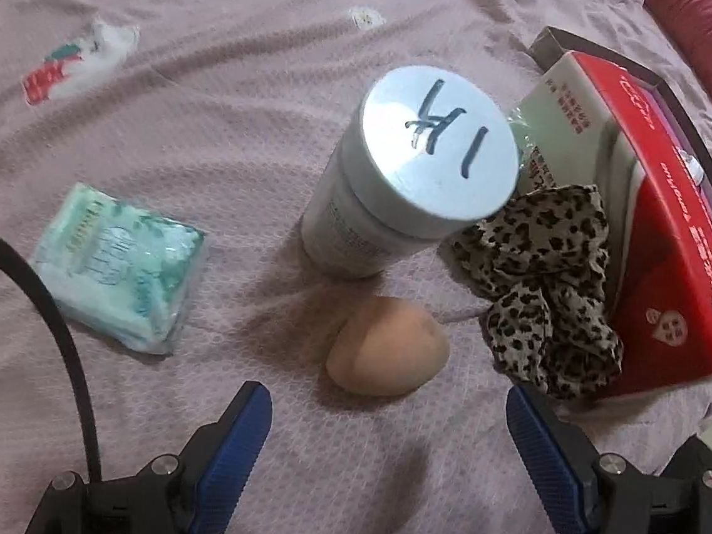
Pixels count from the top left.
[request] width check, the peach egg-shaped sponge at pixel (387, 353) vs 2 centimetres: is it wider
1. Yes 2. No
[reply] 1
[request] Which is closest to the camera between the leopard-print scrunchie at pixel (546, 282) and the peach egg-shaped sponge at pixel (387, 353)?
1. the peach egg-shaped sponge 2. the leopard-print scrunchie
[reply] 1
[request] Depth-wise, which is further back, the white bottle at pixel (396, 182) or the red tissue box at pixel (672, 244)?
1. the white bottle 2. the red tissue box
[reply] 2
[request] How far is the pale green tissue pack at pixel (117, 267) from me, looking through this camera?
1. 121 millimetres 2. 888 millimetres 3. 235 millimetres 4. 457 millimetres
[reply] 1
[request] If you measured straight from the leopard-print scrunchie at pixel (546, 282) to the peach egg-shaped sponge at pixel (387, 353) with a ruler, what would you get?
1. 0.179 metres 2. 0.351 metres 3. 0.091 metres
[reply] 3
